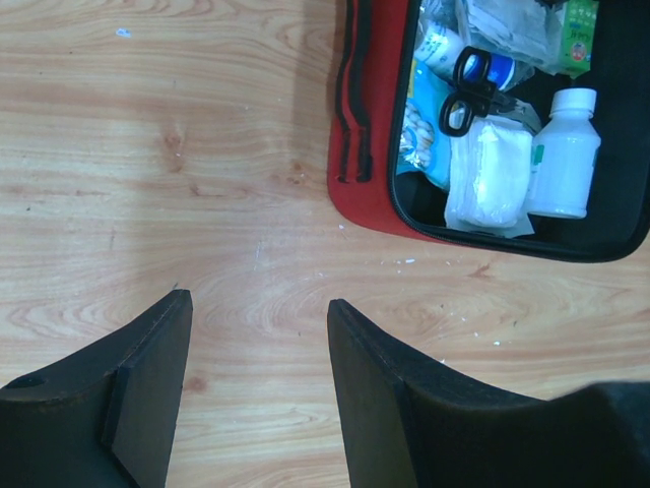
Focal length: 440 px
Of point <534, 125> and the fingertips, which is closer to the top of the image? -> point <534, 125>
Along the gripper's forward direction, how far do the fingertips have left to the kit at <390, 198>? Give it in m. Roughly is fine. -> 0.10 meters
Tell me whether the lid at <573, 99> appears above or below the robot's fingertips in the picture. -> above
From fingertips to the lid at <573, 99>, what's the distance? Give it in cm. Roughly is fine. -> 32 centimeters
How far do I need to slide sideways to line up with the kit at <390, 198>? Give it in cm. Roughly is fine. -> 7 centimeters right
